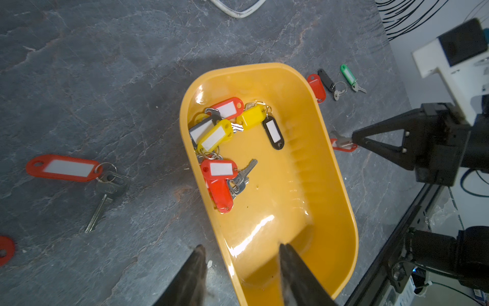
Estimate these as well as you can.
Relative to the red tag @ [63, 168], which way, left or right in the camera view, is the gripper's sideways misalignment?
Options: right | left
right
Which direction word would guide someone correctly about where the keys @ [215, 137] is relative to the red tag @ [63, 168], left or right?
Options: right | left
right
If this image were displayed normally, would the part of the storage box @ [330, 212] show up on the right or left half?
Options: left | right
right
